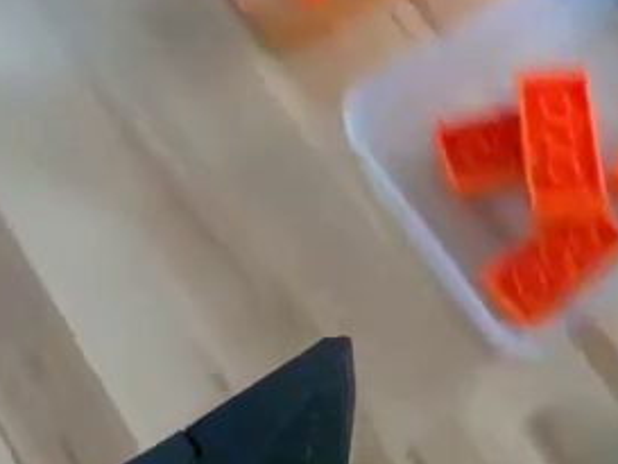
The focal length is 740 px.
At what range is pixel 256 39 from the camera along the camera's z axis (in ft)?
1.279

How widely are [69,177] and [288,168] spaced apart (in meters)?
0.102

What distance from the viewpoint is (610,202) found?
33.6 centimetres

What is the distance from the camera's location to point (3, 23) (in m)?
0.406

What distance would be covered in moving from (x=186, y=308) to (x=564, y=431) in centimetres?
17.7

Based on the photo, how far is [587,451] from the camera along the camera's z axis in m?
0.302

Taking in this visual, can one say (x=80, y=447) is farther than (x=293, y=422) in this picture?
Yes

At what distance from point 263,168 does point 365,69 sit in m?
0.074

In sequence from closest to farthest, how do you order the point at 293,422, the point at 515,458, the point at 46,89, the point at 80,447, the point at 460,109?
the point at 293,422, the point at 515,458, the point at 80,447, the point at 460,109, the point at 46,89

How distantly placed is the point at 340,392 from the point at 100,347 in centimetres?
26.6

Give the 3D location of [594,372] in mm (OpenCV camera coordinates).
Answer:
(128, 64, 314)

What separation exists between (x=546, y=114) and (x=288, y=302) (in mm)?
143

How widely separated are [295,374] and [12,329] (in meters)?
0.286

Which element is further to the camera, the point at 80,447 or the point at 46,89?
the point at 46,89

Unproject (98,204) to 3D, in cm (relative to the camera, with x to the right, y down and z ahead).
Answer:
(-9.5, -1.3, 36.7)

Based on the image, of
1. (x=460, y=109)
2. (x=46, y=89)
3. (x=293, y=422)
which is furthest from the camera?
(x=46, y=89)

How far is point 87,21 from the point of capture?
40.2 cm

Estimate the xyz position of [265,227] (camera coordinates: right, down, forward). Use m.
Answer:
(-0.018, -0.002, 0.354)

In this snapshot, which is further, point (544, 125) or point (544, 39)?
point (544, 39)

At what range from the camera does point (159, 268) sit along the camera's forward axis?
35.2cm

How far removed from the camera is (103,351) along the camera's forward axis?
0.342 metres

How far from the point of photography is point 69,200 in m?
0.368

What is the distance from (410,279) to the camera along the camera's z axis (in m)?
0.338
